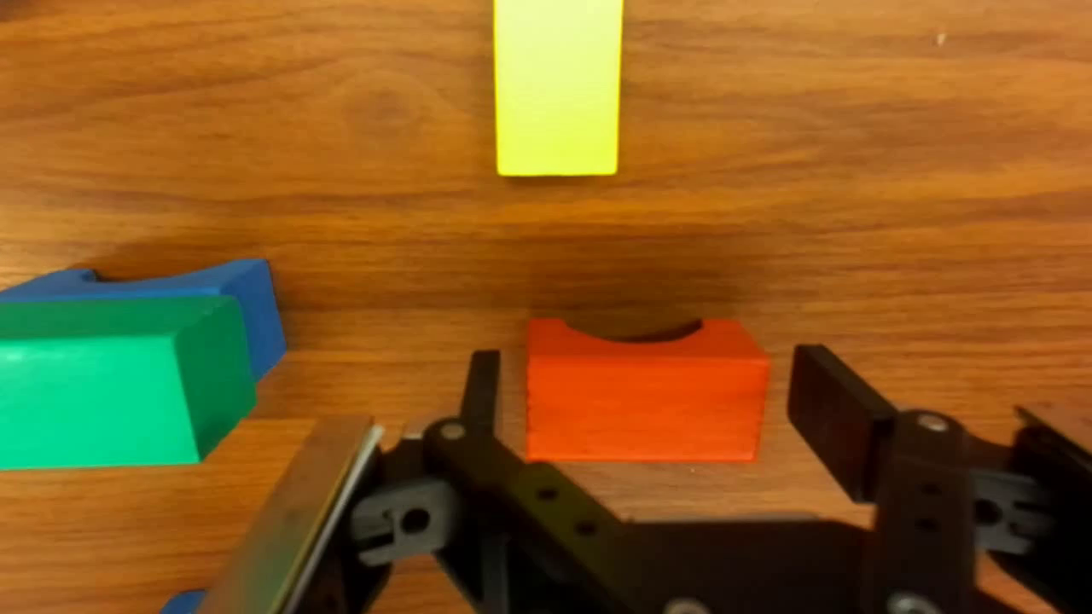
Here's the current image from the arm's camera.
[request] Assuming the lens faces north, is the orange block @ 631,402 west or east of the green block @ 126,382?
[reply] East.
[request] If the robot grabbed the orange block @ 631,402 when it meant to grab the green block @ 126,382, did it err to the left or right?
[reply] Right.
